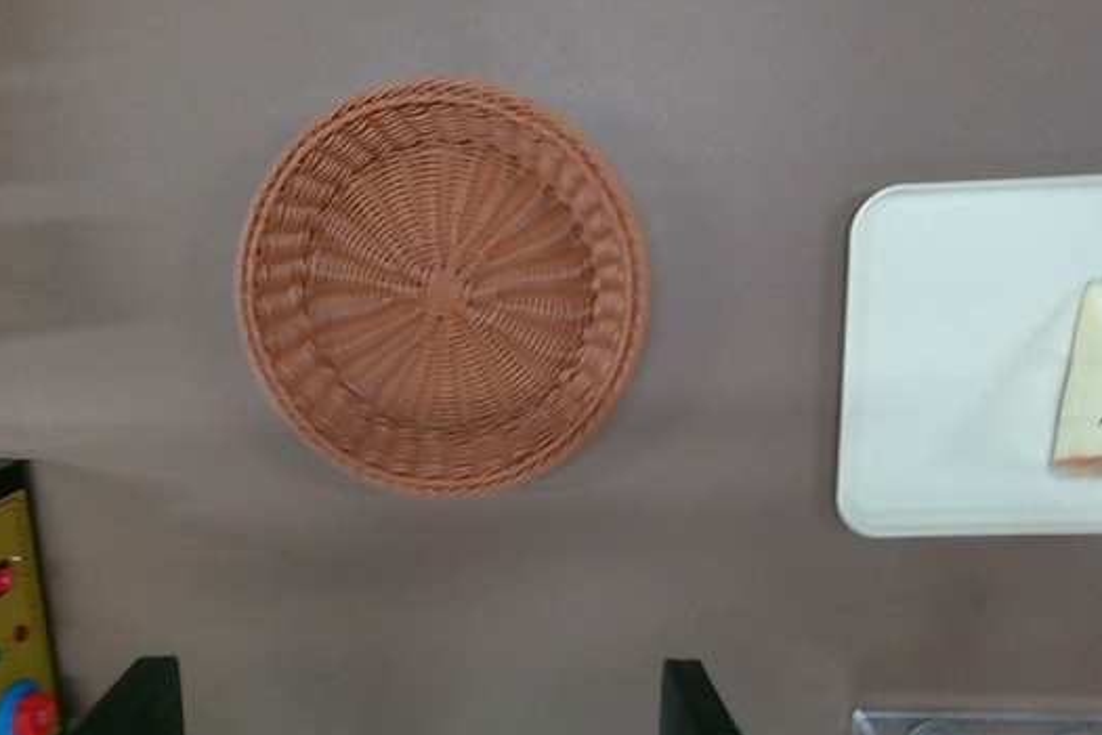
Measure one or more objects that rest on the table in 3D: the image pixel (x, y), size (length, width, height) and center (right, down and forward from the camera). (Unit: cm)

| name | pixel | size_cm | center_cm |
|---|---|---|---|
| brown wicker basket | [443, 284] | [28.3, 28.2, 5.8] | [-7.7, -5.3, 59.9] |

